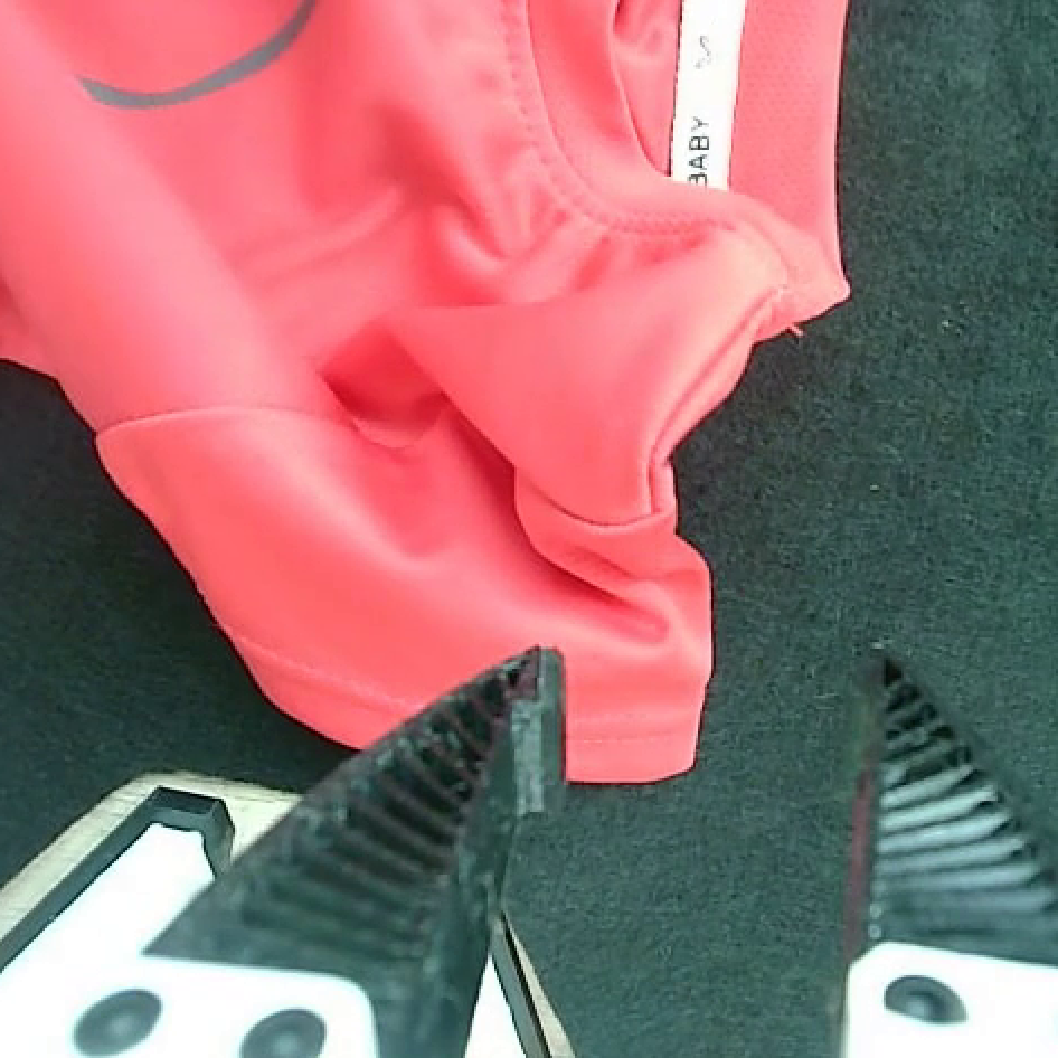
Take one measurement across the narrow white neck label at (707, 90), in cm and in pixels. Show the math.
True span ≈ 1.1 cm
Opposite edges: (676, 87), (736, 93)
Apparent span = sqrt((736 - 676)^2 + (93 - 87)^2) = 60 px
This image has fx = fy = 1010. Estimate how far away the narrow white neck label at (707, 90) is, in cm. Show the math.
Depth = focal length * true span / apparent span = 1010 * 1.1 / 60 = 18.5 cm
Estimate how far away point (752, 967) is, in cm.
23.1
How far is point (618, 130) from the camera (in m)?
0.182
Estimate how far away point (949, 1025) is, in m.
0.075
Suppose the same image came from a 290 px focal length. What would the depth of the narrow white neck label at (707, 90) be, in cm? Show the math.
Depth = focal length * true span / apparent span = 290 * 1.1 / 60 = 5.3 cm
